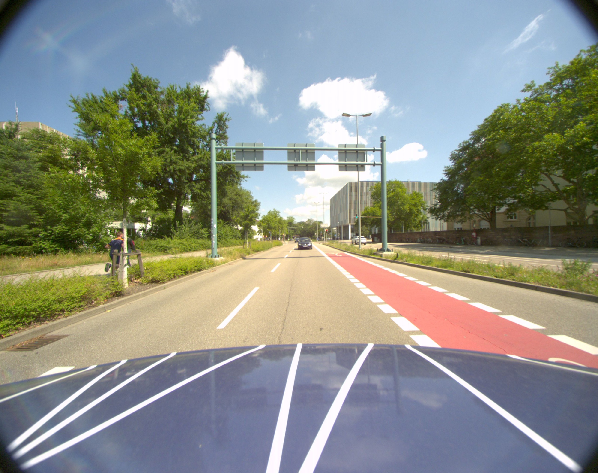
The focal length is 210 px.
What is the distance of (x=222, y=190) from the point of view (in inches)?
1095

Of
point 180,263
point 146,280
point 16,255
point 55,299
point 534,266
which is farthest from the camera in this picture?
point 16,255

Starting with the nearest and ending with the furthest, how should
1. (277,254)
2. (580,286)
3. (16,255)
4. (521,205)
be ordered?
(580,286), (16,255), (277,254), (521,205)

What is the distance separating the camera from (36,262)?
33.2 ft

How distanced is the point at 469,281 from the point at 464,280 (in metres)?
0.22

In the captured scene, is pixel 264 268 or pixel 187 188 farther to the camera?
pixel 187 188

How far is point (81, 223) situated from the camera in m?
13.4

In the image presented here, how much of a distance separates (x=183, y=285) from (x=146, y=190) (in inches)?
137

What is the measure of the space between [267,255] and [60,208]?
1371cm

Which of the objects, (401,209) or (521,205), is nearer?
(521,205)

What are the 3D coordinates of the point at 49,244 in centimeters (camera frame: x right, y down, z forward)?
(-1455, 35, 1220)

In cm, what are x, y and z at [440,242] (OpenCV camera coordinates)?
(2382, 58, 3561)

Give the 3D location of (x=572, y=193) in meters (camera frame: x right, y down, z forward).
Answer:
(31.99, -5.35, 24.69)

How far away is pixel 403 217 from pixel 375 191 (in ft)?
33.6

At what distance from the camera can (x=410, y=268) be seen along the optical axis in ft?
31.2

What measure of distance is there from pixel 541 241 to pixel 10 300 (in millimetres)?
37097

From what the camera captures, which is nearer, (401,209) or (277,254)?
(277,254)

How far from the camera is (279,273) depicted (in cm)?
965

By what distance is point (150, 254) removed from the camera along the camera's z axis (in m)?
16.6

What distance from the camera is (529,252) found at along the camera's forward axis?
18704 mm

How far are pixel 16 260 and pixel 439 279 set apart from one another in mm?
20521

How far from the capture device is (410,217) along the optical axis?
2051 inches

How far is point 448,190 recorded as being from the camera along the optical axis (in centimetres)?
3003
